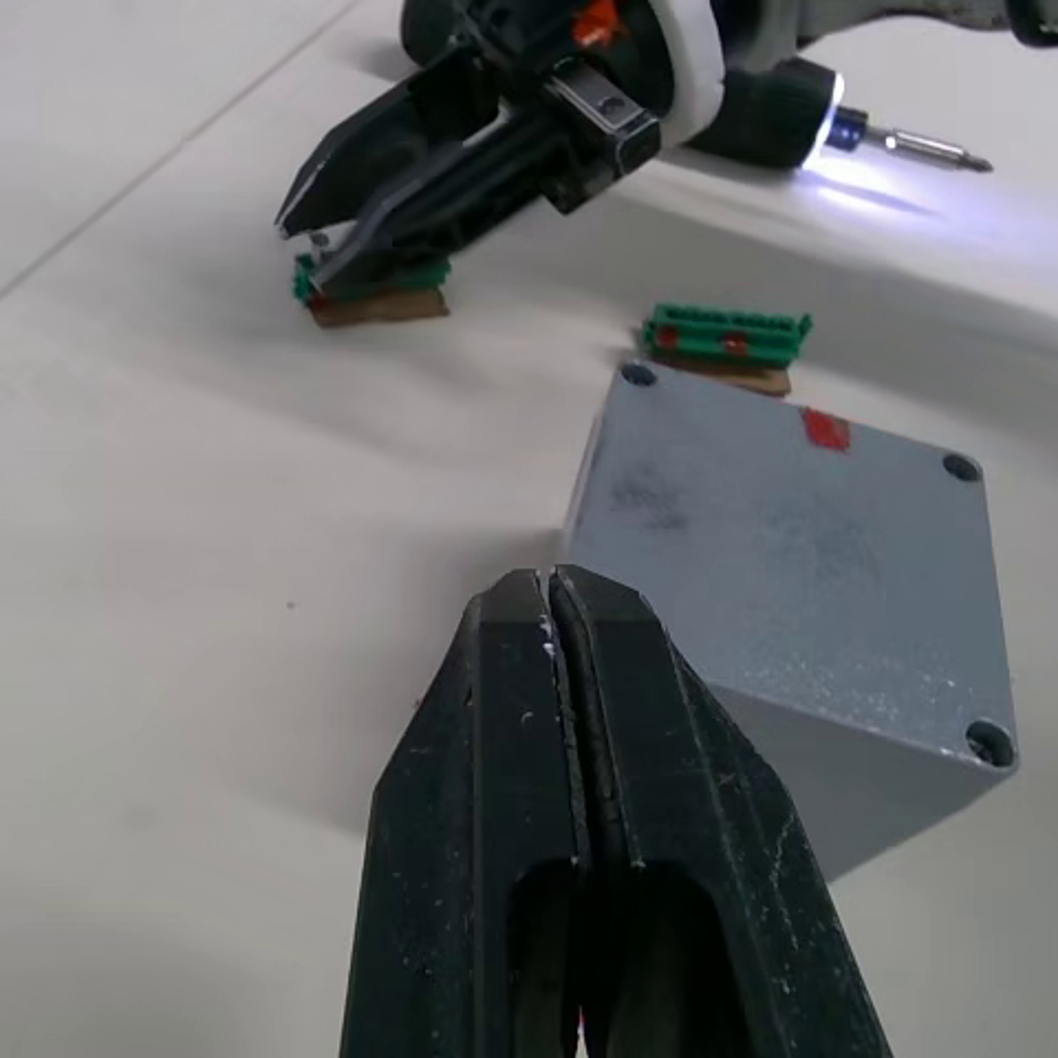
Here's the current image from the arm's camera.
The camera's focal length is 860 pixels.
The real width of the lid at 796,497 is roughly 0.07 m.
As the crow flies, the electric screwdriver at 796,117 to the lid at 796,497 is 0.22 m.
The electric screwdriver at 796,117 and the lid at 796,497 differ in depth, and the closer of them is the lid.
